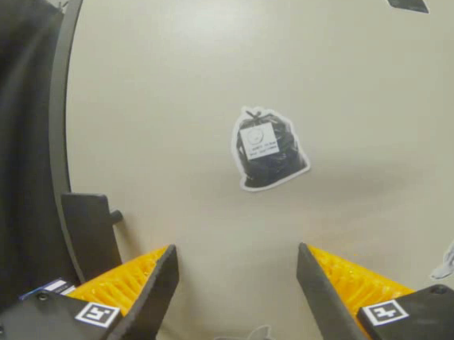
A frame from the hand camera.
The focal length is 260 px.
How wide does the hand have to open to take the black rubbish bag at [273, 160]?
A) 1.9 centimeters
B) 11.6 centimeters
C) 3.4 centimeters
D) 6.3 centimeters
C) 3.4 centimeters
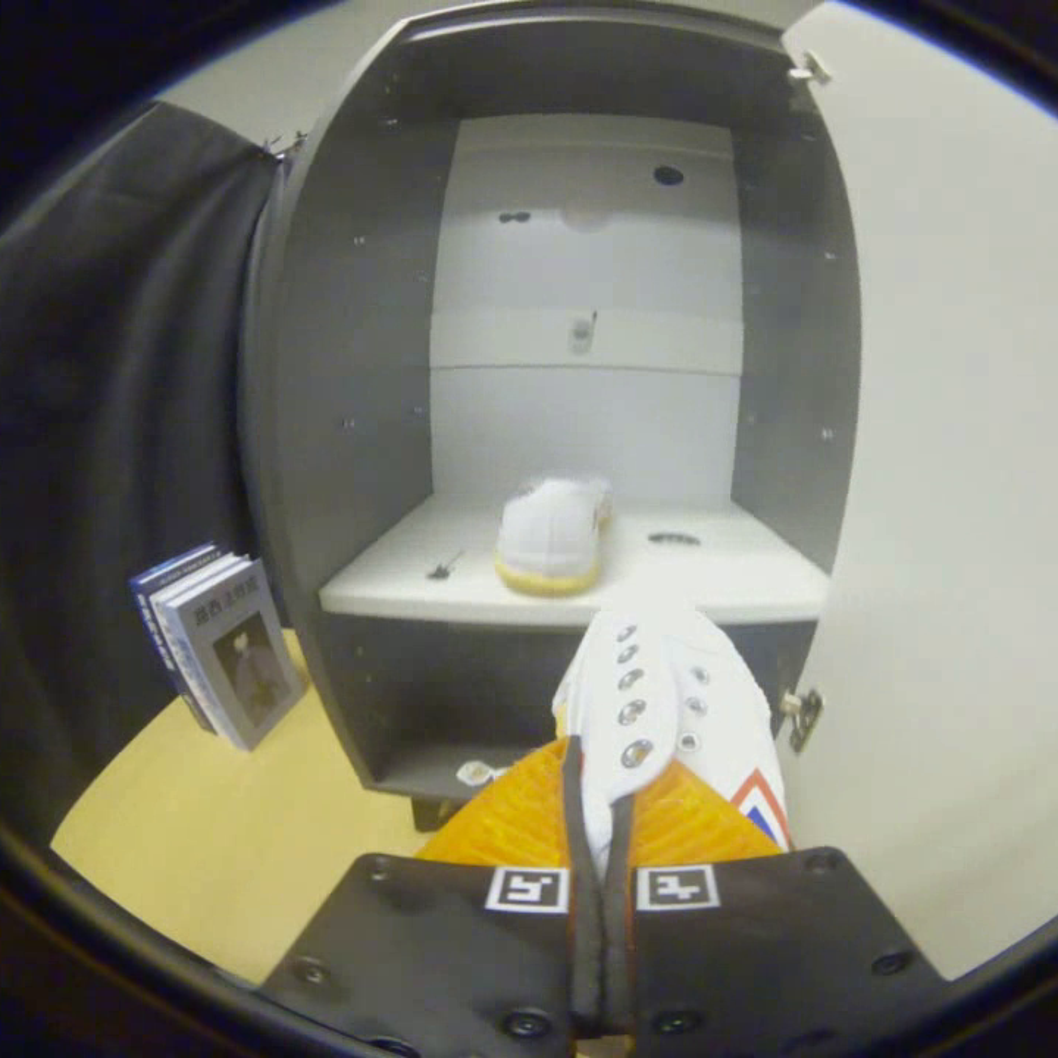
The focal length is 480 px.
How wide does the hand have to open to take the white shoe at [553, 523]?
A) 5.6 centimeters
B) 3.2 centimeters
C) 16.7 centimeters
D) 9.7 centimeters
A) 5.6 centimeters
